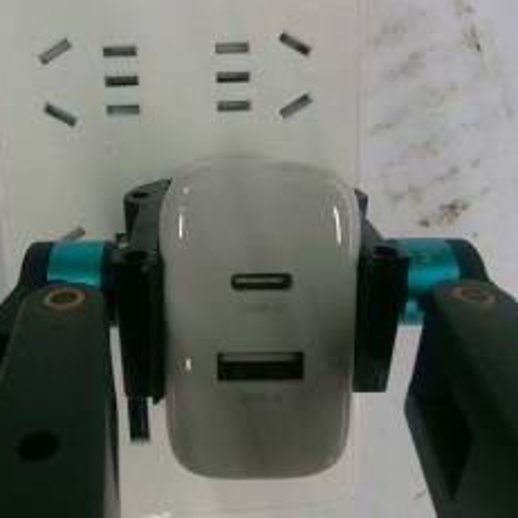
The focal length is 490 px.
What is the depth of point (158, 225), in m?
0.091
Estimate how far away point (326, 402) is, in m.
0.087
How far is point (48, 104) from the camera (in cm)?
11.0
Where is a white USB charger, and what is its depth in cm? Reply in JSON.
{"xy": [259, 317], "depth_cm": 8.3}
